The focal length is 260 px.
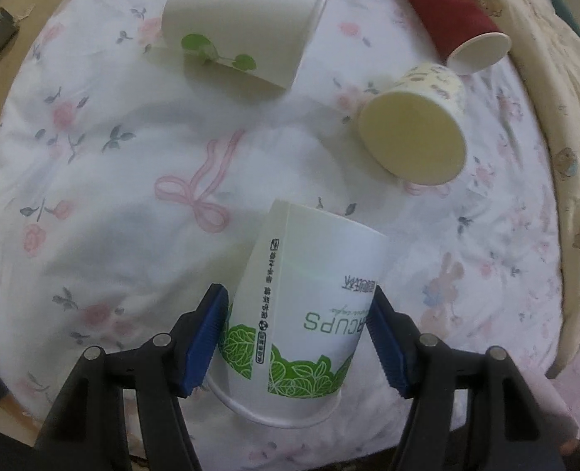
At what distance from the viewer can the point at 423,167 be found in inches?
5.63

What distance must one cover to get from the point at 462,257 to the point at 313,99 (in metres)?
0.183

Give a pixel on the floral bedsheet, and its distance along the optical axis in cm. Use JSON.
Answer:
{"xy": [105, 190], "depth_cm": 11.7}

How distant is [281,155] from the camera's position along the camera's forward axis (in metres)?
0.150

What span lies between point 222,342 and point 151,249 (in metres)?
0.068

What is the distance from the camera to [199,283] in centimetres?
13.6

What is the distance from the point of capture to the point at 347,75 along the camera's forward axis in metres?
0.155

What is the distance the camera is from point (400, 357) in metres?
0.069

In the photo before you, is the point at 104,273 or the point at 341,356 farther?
the point at 104,273

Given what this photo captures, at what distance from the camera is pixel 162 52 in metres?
0.120

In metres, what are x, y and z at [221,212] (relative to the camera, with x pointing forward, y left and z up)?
(0.140, 0.038, 0.013)

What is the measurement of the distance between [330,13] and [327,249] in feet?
0.657

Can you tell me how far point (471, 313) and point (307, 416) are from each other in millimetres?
204

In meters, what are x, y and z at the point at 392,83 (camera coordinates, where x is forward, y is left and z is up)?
(0.166, -0.082, 0.120)

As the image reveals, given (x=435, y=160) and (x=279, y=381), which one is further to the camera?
(x=435, y=160)

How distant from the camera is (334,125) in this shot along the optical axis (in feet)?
0.512

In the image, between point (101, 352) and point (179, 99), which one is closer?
point (101, 352)

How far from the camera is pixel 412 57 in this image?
0.568 ft
